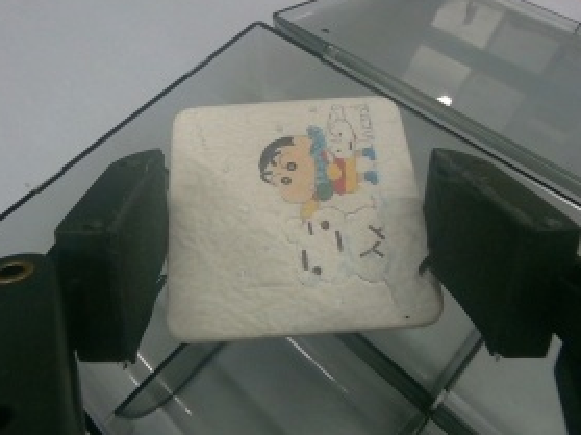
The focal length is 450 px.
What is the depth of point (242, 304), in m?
0.086
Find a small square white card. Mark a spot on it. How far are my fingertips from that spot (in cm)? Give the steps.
Where the fingertips would meet: pixel (299, 213), depth ≈ 11.2 cm
Small square white card: pixel (298, 234), depth ≈ 9.0 cm
Ahead = object depth - fingertip depth = 9.0 - 11.2 = -2.2 cm
Right of the fingertips ≈ -0.2 cm
Down from the fingertips ≈ 0.3 cm
Distance = sqrt(ahead^2 + right^2 + down^2) = sqrt((-2.2)^2 + (-0.2)^2 + 0.3^2) = 2.2 cm
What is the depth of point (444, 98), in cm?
19.7
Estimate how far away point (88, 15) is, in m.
0.257
